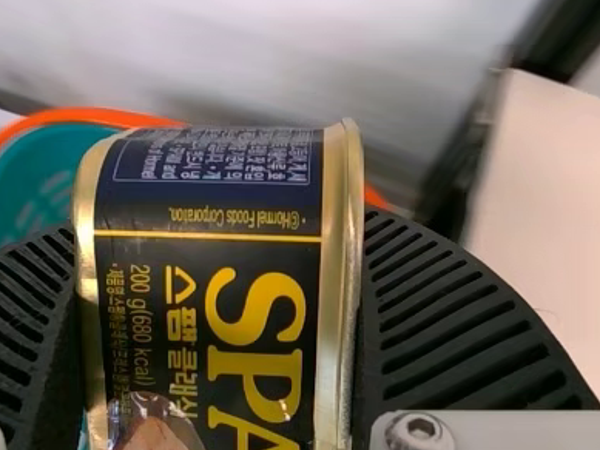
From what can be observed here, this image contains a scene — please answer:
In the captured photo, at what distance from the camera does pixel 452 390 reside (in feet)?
0.273

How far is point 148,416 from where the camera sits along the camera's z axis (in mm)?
108

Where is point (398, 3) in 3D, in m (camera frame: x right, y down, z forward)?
(0.073, -0.165, 0.446)

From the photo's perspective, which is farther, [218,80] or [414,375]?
[218,80]

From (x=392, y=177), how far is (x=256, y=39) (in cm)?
22.8

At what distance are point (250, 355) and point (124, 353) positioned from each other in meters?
0.023

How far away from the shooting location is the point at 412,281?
4.12 inches

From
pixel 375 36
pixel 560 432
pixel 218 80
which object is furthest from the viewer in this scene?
pixel 218 80

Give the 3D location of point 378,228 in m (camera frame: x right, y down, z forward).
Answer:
(0.015, 0.001, 0.120)

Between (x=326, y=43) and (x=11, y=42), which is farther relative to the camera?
(x=11, y=42)

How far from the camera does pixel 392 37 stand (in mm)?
479

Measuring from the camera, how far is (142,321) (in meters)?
0.103

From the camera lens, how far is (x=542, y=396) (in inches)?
3.28

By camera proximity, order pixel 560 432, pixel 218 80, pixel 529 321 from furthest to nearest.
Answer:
1. pixel 218 80
2. pixel 529 321
3. pixel 560 432

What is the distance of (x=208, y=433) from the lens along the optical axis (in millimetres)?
108

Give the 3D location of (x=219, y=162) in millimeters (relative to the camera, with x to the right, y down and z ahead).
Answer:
(-14, -11, 104)

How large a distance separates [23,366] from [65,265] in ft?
0.082

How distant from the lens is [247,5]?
1.619ft

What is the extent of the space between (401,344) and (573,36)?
0.347 m

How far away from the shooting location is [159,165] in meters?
0.103

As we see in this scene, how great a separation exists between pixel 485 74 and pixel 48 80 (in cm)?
50.1

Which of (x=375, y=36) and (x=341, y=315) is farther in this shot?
(x=375, y=36)

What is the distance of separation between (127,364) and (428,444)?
59 millimetres
